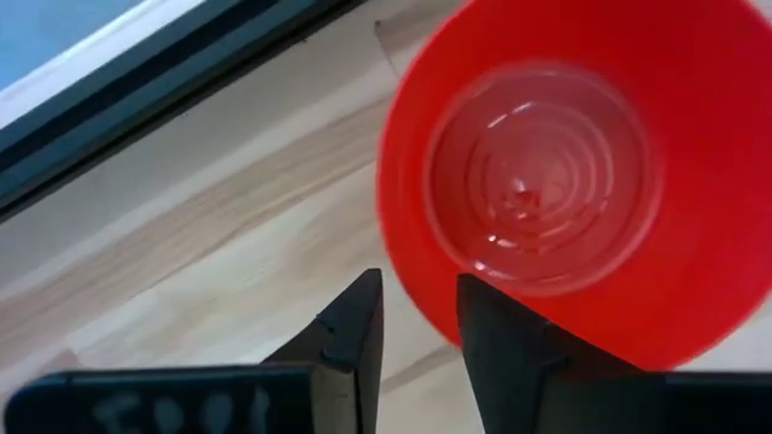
Q: How far is it from the fingertips to the red bowl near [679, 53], in centimeters? Round it.
A: 11 cm
